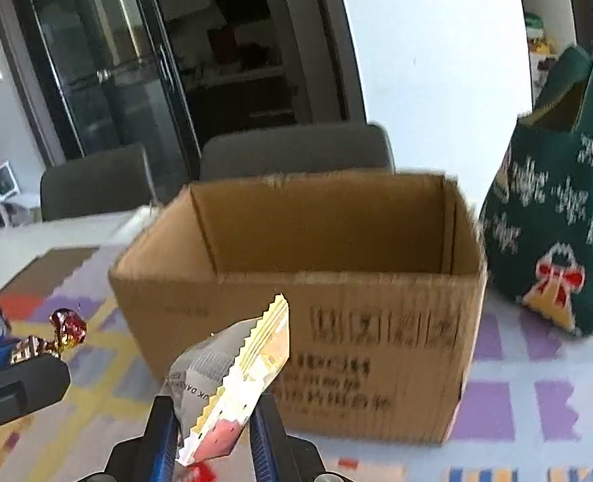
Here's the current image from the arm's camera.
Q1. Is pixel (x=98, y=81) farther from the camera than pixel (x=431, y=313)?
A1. yes

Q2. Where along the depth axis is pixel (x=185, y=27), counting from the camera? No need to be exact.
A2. roughly 2.7 m

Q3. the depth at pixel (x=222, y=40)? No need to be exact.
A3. roughly 2.8 m

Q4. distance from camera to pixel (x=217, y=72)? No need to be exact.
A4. roughly 2.9 m

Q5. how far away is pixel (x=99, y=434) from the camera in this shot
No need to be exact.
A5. roughly 0.3 m

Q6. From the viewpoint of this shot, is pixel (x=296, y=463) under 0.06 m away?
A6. no

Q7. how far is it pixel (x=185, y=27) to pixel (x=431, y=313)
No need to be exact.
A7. roughly 3.2 m

